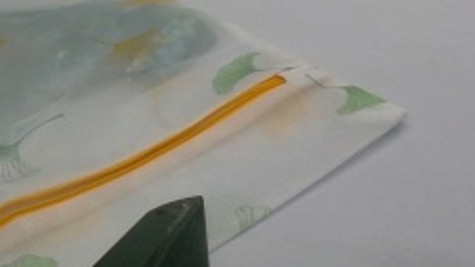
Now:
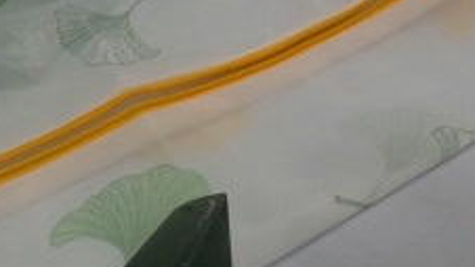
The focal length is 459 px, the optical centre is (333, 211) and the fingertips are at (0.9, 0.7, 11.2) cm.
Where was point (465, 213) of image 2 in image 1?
out of view
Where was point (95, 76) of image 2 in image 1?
out of view
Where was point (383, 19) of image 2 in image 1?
[216, 132]
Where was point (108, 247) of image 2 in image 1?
out of view
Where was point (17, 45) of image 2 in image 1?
out of view
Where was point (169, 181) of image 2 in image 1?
out of view
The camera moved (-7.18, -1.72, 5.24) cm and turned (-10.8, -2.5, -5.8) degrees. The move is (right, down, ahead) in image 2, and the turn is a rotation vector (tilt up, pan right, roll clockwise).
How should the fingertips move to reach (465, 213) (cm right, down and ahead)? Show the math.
Same point in image 1: out of view, so can't triangulate
Depth by eye ≈ 14.8 cm
Right of the camera = (x - centre x) × depth / focal length = (465 - 333) × 14.8 / 459 = 4.3 cm
Down from the camera = (y - centre y) × depth / focal length = (213 - 211) × 14.8 / 459 = 0.1 cm
Offset = (right, down, depth) - fingertips = (4.3, 0.1, 14.8) - (0.9, 0.7, 11.2) = (3.4, -0.6, 3.6) cm
Would the fingertips close on that exact spot? no
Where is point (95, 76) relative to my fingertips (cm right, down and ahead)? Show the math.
Same point in image 1: out of view, so can't triangulate
Depth by eye ≈ 19.4 cm
Right of the camera = (x - centre x) × depth / focal length = (95 - 333) × 19.4 / 459 = -10.1 cm
Down from the camera = (y - centre y) × depth / focal length = (76 - 211) × 19.4 / 459 = -5.7 cm
Offset = (right, down, depth) - fingertips = (-10.1, -5.7, 19.4) - (0.9, 0.7, 11.2) = (-11.0, -6.4, 8.2) cm
Would the fingertips close on that exact spot? no
